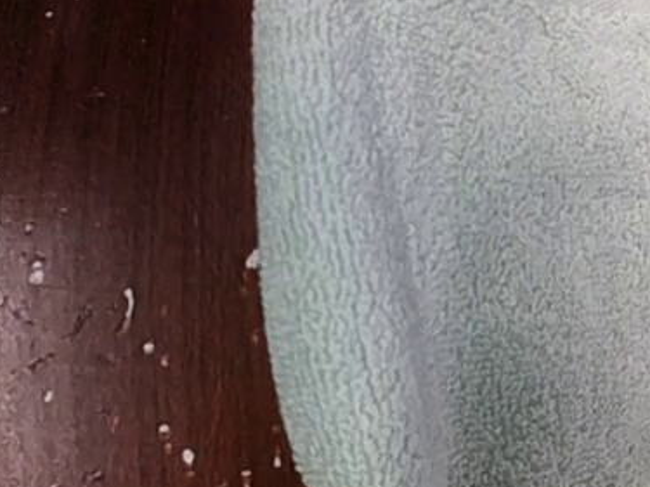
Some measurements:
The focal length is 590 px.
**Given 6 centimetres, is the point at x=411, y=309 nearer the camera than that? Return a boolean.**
False

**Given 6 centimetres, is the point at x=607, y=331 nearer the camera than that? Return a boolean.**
False

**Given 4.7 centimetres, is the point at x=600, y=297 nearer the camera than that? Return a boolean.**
False

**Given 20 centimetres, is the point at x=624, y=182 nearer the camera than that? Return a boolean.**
True

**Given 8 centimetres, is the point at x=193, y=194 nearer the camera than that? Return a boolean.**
False

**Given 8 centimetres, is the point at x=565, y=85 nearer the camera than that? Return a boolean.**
False

